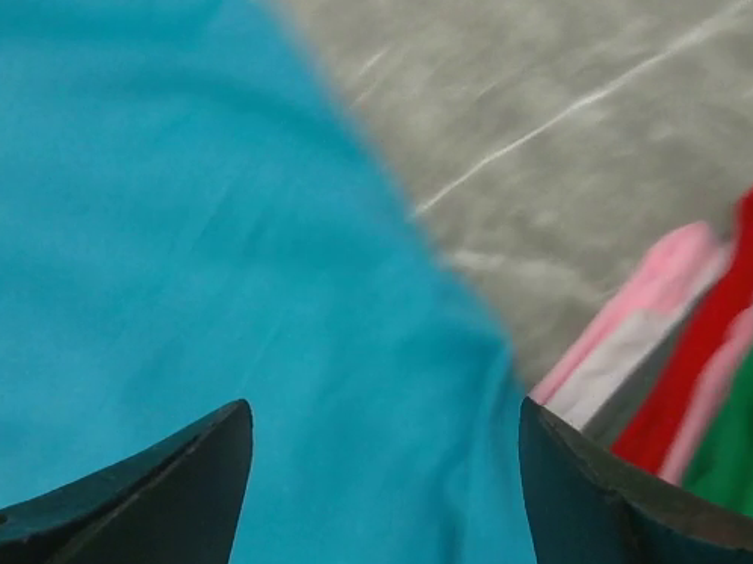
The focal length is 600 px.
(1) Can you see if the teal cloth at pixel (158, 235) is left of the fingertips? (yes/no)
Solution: Yes
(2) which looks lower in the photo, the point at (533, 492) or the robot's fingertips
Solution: In the photo, the point at (533, 492) appears lower than the robot's fingertips.
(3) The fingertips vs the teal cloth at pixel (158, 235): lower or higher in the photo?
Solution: In the photo, the fingertips appear lower than the teal cloth at pixel (158, 235).
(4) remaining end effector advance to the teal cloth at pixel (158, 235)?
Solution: Looks like 0.153 meters.
